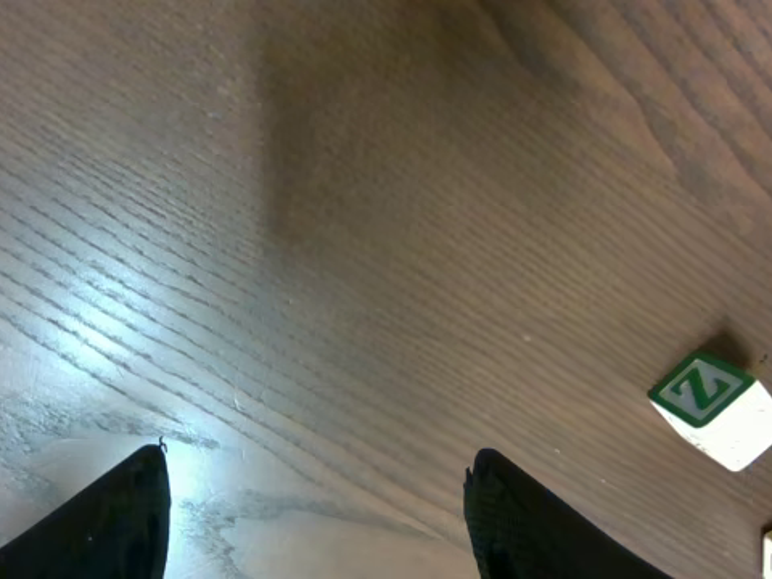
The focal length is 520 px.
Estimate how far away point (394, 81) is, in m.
0.180
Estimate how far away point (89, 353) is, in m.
0.191
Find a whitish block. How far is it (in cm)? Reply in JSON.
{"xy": [718, 404], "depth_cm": 20.4}
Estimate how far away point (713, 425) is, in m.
0.202
